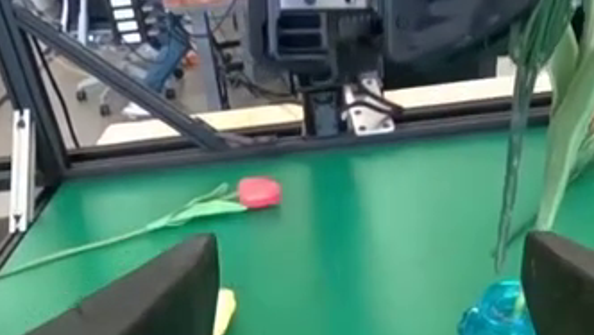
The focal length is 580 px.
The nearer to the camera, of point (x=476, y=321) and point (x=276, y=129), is point (x=476, y=321).
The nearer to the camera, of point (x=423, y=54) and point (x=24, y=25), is point (x=423, y=54).
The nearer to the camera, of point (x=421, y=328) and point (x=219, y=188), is point (x=421, y=328).
